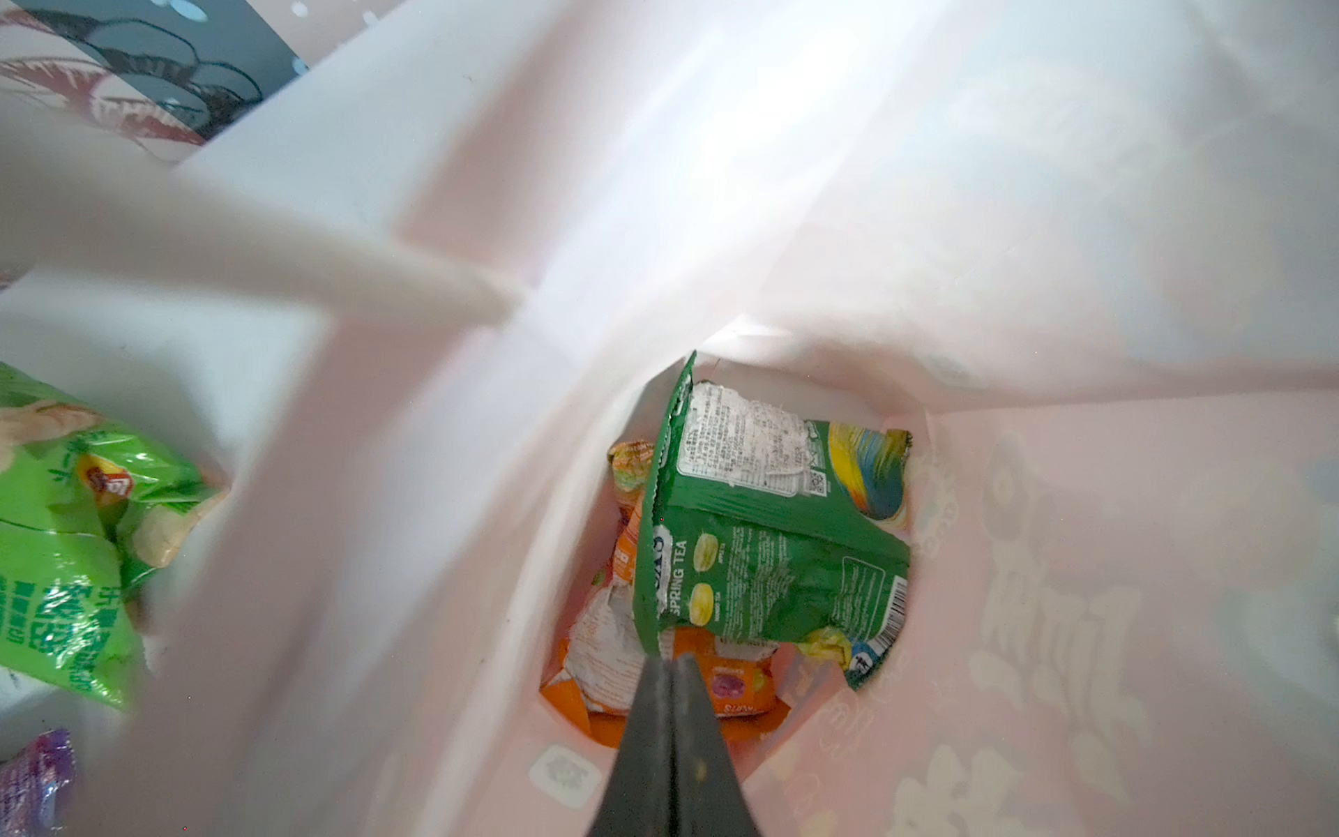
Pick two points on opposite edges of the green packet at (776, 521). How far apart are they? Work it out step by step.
True size ≈ 12.7 cm
Edges: (643, 499), (905, 543)
Size in pixels = √((905 − 643)² + (543 − 499)²) = 266 px
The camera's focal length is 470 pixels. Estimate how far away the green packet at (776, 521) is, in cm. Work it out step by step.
Depth = focal length × true size / size in pixels = 470 × 12.7 / 266 = 22.4 cm
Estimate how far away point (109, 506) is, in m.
0.260
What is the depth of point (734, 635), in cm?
22.5
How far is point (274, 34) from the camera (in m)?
0.317
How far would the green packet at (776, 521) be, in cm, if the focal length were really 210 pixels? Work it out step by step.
Depth = focal length × true size / size in pixels = 210 × 12.7 / 266 = 10.0 cm
